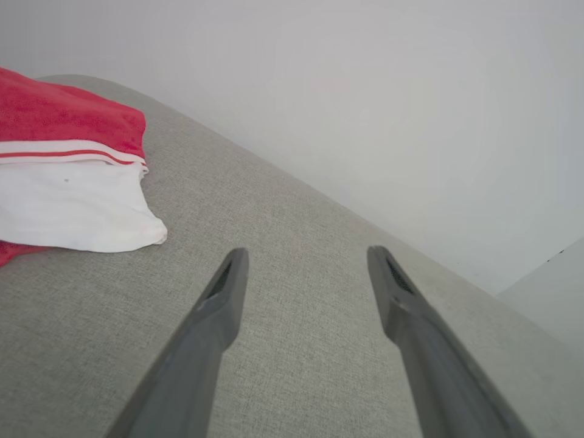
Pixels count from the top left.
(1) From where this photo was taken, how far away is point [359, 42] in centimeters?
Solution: Estimated at 47.4 cm.
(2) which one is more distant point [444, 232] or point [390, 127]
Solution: It would be point [444, 232].
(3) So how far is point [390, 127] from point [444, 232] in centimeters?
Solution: They're about 29.3 cm apart.
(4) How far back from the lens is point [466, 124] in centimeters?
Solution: That's 53.5 cm.
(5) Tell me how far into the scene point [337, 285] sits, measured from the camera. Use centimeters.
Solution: 31.6 cm or so.
